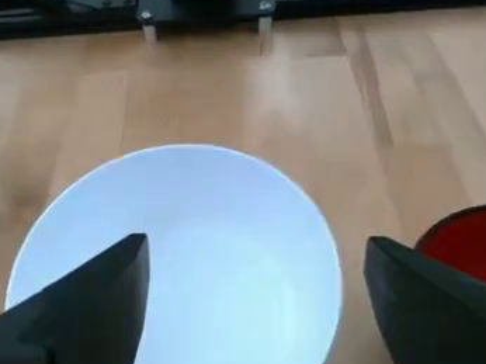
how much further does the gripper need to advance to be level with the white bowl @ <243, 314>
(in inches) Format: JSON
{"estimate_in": 4.9}
